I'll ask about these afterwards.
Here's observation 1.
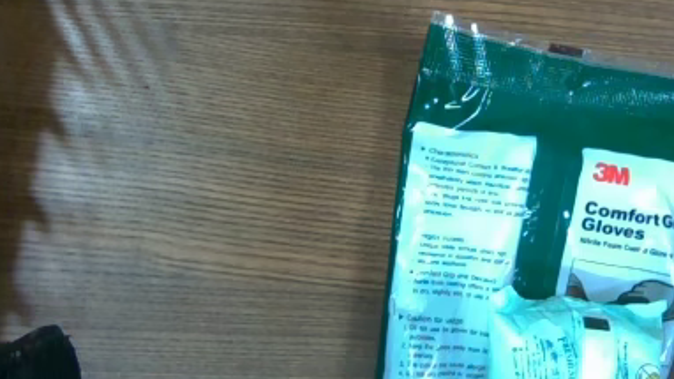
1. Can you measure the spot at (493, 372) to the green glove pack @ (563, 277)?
approximately 5.0 cm
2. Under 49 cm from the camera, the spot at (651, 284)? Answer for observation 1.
yes
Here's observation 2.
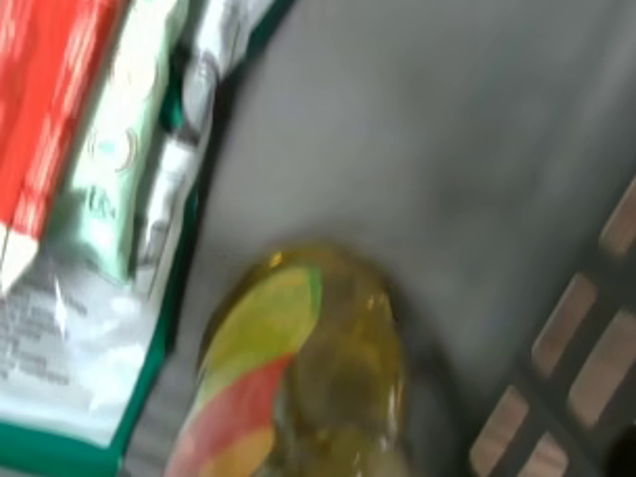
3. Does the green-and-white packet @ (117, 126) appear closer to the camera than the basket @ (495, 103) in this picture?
yes
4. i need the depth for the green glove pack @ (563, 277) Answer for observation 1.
approximately 23.0 cm
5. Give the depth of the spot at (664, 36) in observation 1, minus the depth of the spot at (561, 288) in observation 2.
5.4 cm
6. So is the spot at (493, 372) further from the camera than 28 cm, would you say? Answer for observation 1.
no
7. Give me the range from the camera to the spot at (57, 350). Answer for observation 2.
approximately 19.9 cm
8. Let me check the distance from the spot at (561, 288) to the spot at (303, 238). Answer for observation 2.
approximately 7.3 cm
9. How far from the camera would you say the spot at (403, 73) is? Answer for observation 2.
approximately 18.7 cm
